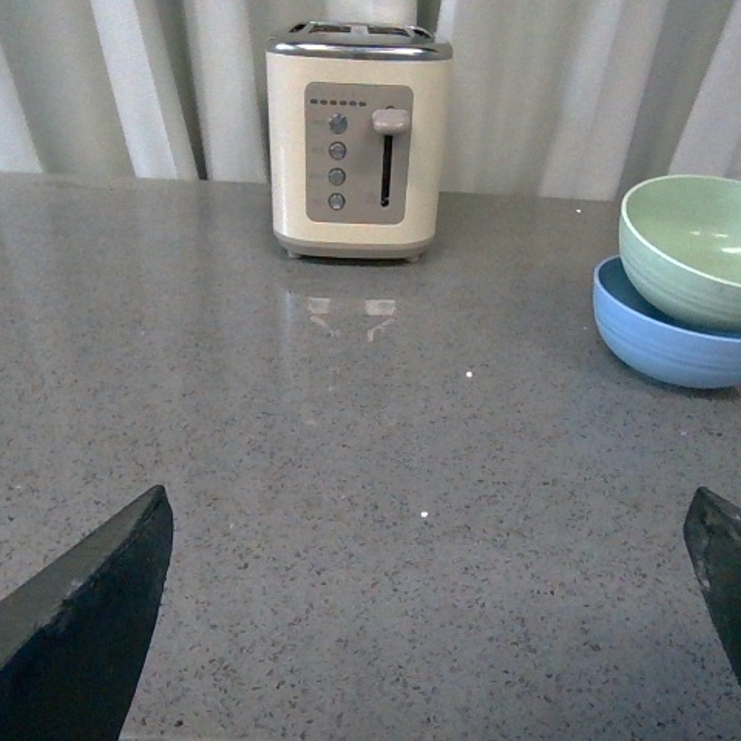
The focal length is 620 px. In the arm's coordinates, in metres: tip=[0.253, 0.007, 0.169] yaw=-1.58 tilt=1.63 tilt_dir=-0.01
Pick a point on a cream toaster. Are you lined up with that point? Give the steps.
Cream toaster: pixel (357, 91)
Where the gripper would land if it went straight down: below the image
Offset right in the image ≈ -0.015 m
Offset up in the image ≈ 0.440 m
Image right, in the arm's axes = (cos(yaw), sin(yaw)) = (cos(-1.58), sin(-1.58)) = (-0.009, -1.000)
Image up, in the arm's axes = (-sin(yaw), cos(yaw)) = (1.000, -0.009)
Move = offset right × image right + offset up × image up = -0.015 × (-0.009, -1.000) + 0.440 × (1.000, -0.009) = (0.440, 0.011) m
Goal = tip + move = (0.253, 0.007) + (0.440, 0.011) = (0.693, 0.018) m
Length of the move = √(0.440² + 0.011²) = 0.440 m
Lined up (within 0.02 m)? 0.440 ≥ 0.02, so no
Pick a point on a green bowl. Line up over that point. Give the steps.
Green bowl: pixel (707, 250)
Where the gripper would land if it went straight down: below the image
Offset right in the image ≈ 0.238 m
Offset up in the image ≈ 0.349 m
Image right, in the arm's axes = (cos(yaw), sin(yaw)) = (cos(-1.58), sin(-1.58)) = (-0.009, -1.000)
Image up, in the arm's axes = (-sin(yaw), cos(yaw)) = (1.000, -0.009)
Move = offset right × image right + offset up × image up = 0.238 × (-0.009, -1.000) + 0.349 × (1.000, -0.009) = (0.347, -0.241) m
Goal = tip + move = (0.253, 0.007) + (0.347, -0.241) = (0.600, -0.234) m
Length of the move = √(0.347² + (-0.241)²) = 0.422 m
Already lined up (within 0.02 m)? 0.422 ≥ 0.02, so no
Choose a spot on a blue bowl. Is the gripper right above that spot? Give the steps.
Blue bowl: pixel (669, 351)
Where the gripper would land if it went straight down: below the image
Offset right in the image ≈ 0.177 m
Offset up in the image ≈ 0.256 m
Image right, in the arm's axes = (cos(yaw), sin(yaw)) = (cos(-1.58), sin(-1.58)) = (-0.009, -1.000)
Image up, in the arm's axes = (-sin(yaw), cos(yaw)) = (1.000, -0.009)
Move = offset right × image right + offset up × image up = 0.177 × (-0.009, -1.000) + 0.256 × (1.000, -0.009) = (0.254, -0.179) m
Goal = tip + move = (0.253, 0.007) + (0.254, -0.179) = (0.507, -0.172) m
Length of the move = √(0.254² + (-0.179)²) = 0.311 m
Lined up (within 0.02 m)? 0.311 ≥ 0.02, so no
